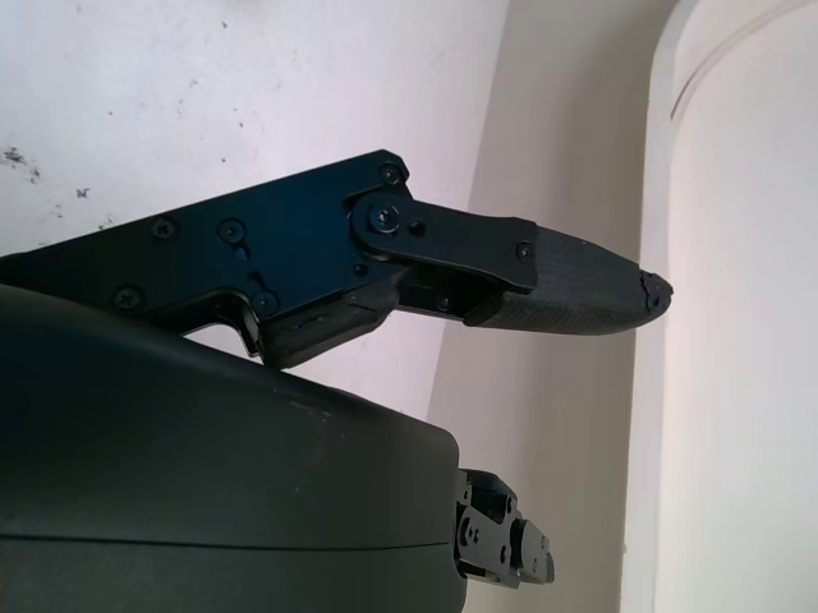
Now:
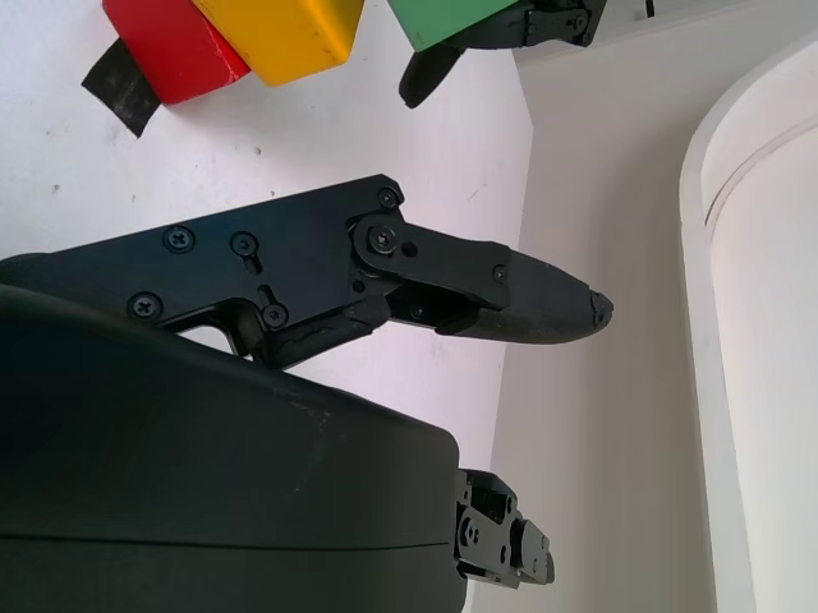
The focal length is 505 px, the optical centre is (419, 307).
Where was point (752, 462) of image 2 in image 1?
[682, 330]
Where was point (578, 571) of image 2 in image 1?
[520, 419]
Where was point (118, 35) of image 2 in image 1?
out of view
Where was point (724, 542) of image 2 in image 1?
[644, 390]
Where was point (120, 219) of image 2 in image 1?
[67, 32]
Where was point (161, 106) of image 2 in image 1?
out of view
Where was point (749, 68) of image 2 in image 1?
out of view
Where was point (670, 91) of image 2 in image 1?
out of view
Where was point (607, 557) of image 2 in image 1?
[546, 408]
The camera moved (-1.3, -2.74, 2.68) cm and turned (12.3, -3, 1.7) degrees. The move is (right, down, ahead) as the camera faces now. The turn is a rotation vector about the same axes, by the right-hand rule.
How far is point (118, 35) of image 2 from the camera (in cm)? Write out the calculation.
Same point in image 1: out of view, so can't triangulate
Depth by eye ≈ 22.0 cm
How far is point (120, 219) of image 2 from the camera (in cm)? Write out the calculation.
Same point in image 1: (67, 32)
Lens distortion: small
Without the rotation = (67, 32) rotated by (-12.3, 3, -1.7) degrees = (126, 175)
Disparity in y = 175 - 219 = -44 px
Pixels from centre = 175 - 307 = -132 px
Depth = (focal length * move down - pixels from centre * move ahead) / disparity = (505 * (-2.74) - (-132) * 2.68) / (-44) = (-1383.7 - (-353.76)) / (-44) = -1029.94 / (-44) = 23.4 cm
